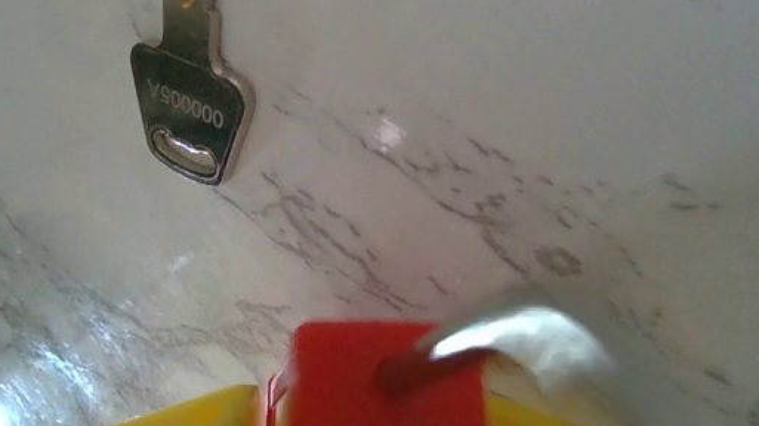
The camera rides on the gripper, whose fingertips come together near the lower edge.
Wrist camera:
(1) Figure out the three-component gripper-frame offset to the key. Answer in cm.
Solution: left 2.6, up 4.6, forward 2.2
